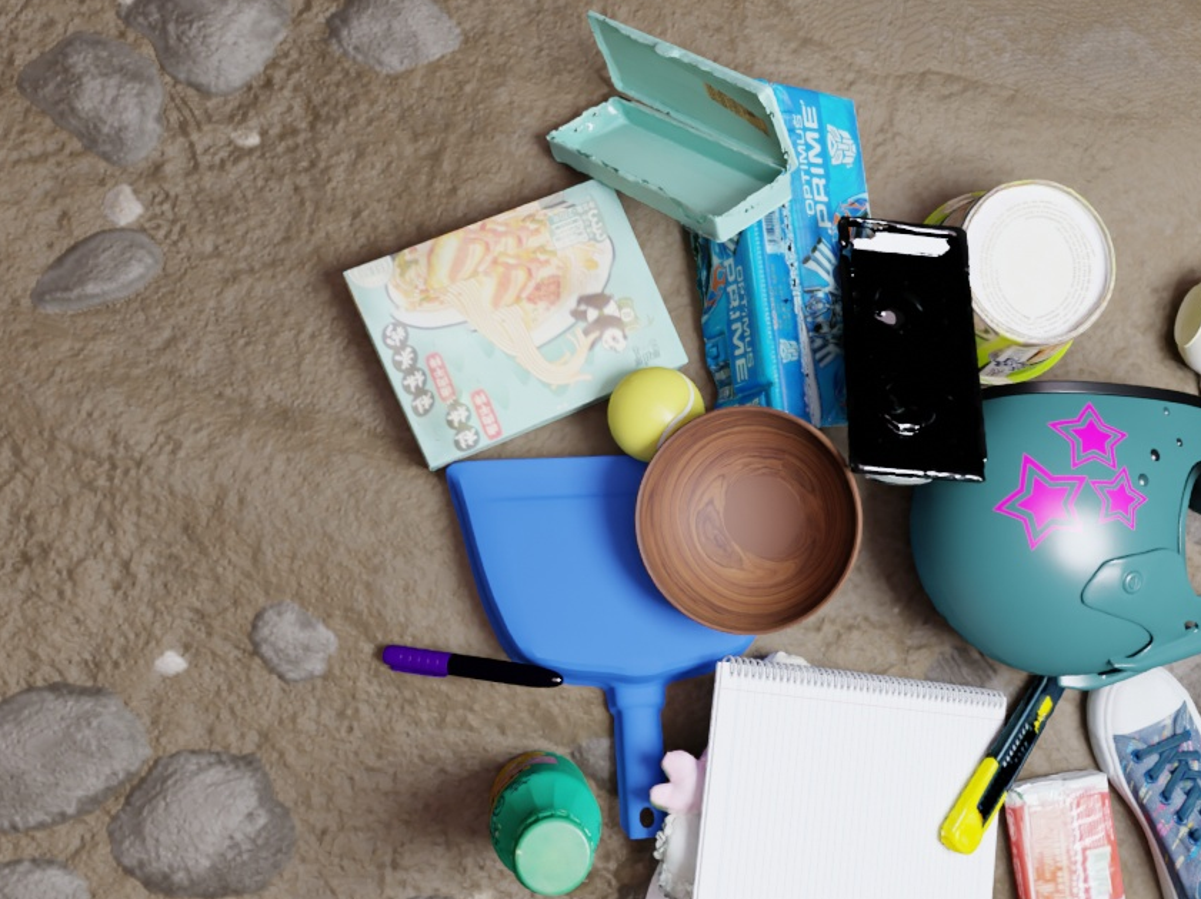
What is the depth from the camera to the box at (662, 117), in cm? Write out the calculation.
Opposite edges: (584, 112), (790, 199)
Real size parallel to the image plane ≈ 14.6 cm
Size in pixels = sqrt((790 - 584)^2 + (199 - 112)^2) = 224 px
Focal length ≈ 1310 px
Depth = focal length * real size / size in pixels = 1310 * 14.6 / 224 = 85.4 cm
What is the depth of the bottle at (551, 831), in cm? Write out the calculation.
Opposite edges: (547, 751), (547, 896)
Real size parallel to the image plane ≈ 9.0 cm
Size in pixels = 896 - 751 = 145 px
Depth = focal length * real size / size in pixels = 1310 * 9.0 / 145 = 81.3 cm
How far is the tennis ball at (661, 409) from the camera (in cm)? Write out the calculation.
Opposite edges: (614, 442), (688, 376)
Real size parallel to the image plane ≈ 6.6 cm
Size in pixels = sqrt((688 - 614)^2 + (442 - 376)^2) = 99 px
Depth = focal length * real size / size in pixels = 1310 * 6.6 / 99 = 87.3 cm
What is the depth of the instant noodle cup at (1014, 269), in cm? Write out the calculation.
Opposite edges: (974, 192), (1040, 375)
Real size parallel to the image plane ≈ 14.2 cm
Size in pixels = sqrt((1040 - 974)^2 + (375 - 192)^2) = 195 px
Depth = focal length * real size / size in pixels = 1310 * 14.2 / 195 = 95.4 cm
